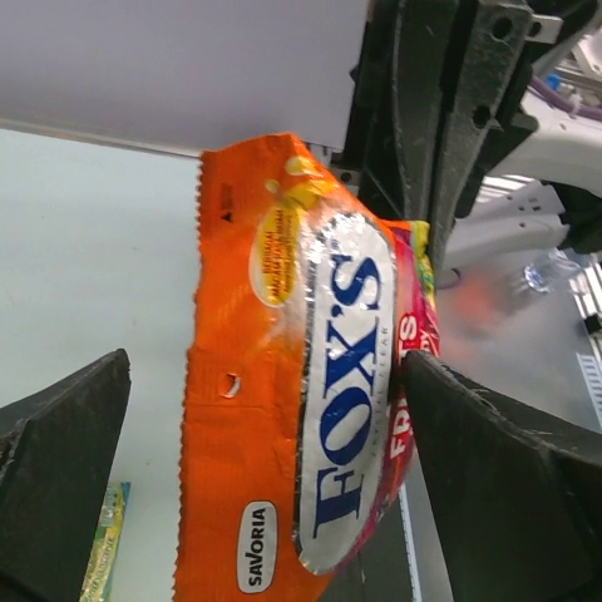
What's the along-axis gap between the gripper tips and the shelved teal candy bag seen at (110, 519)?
Roughly 56 millimeters ahead of the tips.

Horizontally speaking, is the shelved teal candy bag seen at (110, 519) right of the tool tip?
no

